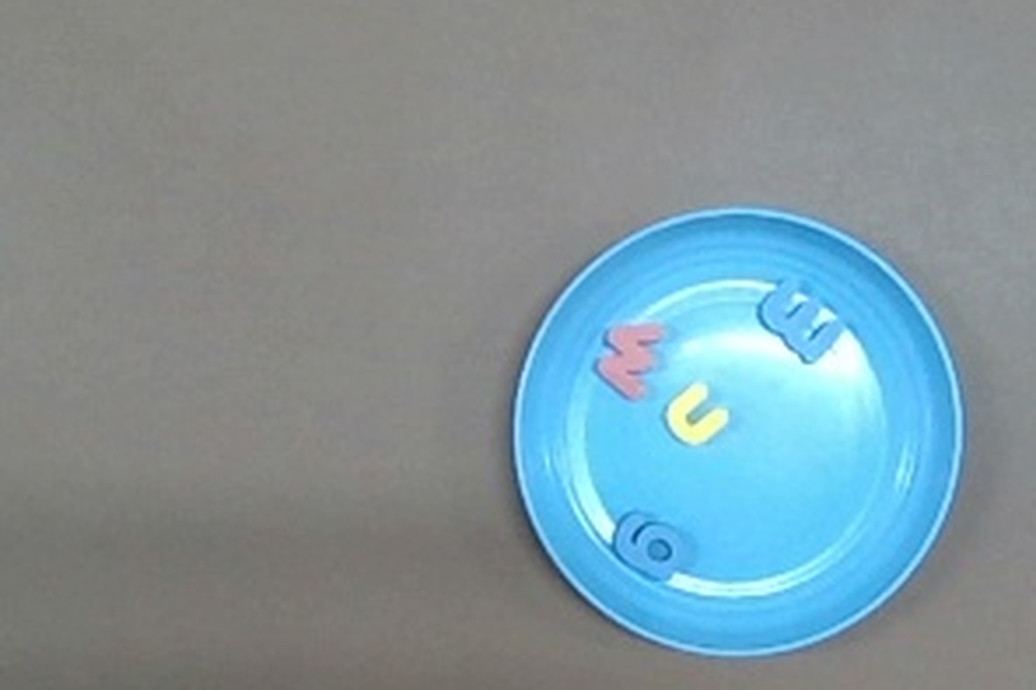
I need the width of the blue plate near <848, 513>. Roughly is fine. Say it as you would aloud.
twenty centimetres
